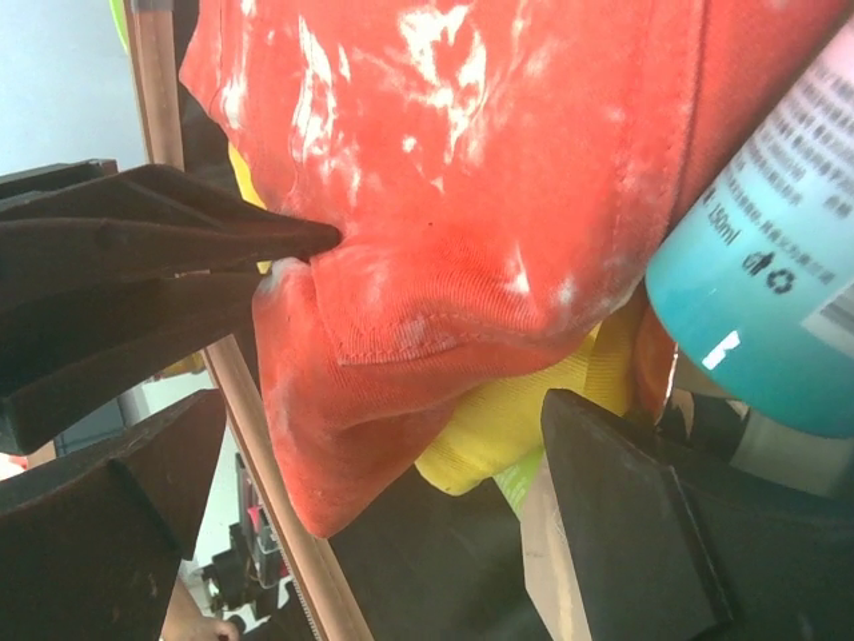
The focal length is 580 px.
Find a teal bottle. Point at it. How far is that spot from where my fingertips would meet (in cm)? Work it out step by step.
Where the fingertips would meet: at (383, 400), depth: about 14.9 cm
Teal bottle: at (810, 267), depth: about 7.0 cm
Ahead = object depth - fingertip depth = 7.0 - 14.9 = -7.9 cm
Right of the fingertips: about 5.3 cm
Down from the fingertips: about -2.6 cm
Straight-line distance = sqrt(ahead^2 + right^2 + down^2) = sqrt((-7.9)^2 + 5.3^2 + (-2.6)^2) = 9.9 cm
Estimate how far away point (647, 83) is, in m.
0.089
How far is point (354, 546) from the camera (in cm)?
27.8
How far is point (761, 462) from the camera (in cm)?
11.3
